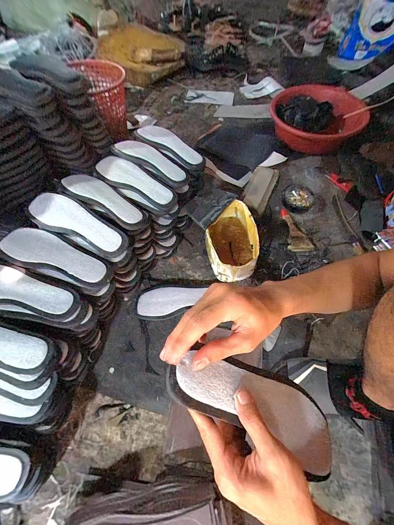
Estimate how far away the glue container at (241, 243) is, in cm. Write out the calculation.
Opposite edges: (234, 199), (234, 282)
Real size ≈ 22.8 cm
Apparent size = 282 - 199 = 83 px
Focal length ≈ 220 px
Depth = focal length × real size / apparent size = 220 × 22.8 / 83 = 60.4 cm
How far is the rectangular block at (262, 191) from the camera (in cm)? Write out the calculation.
Opposite edges: (272, 168), (252, 212)
Real size ≈ 16.3 cm
Apparent size = √((272 - 252)² + (212 - 168)²) = 48 px
Depth = focal length × real size / apparent size = 220 × 16.3 / 48 = 74.7 cm
